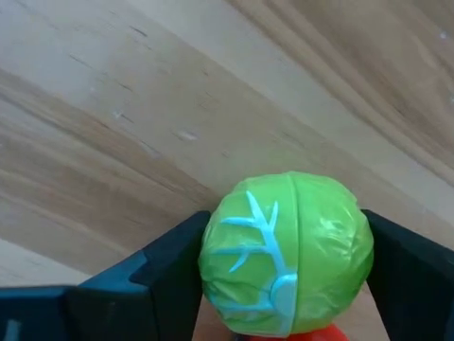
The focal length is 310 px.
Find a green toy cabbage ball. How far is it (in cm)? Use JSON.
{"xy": [286, 259], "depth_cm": 7.5}
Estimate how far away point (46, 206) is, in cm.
10.3
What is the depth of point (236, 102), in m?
0.101
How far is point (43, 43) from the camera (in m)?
0.088
